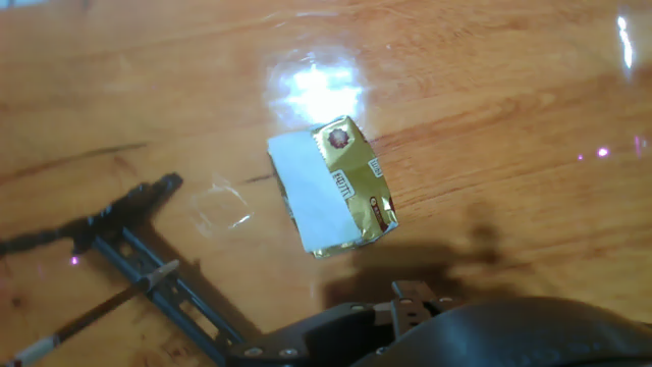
* **camera range to the spot at 240,277:** 49.9 centimetres.
* **the spot at 609,265 camera depth:** 49.2 centimetres.
* **the spot at 157,169 camera distance:** 49.3 centimetres.
* **the spot at 486,75 distance to camera:** 48.1 centimetres.
* **estimated depth of the spot at 89,122:** 49.1 centimetres.
* **measured depth of the spot at 59,167:** 49.5 centimetres.
* **depth to the spot at 535,188:** 48.7 centimetres.
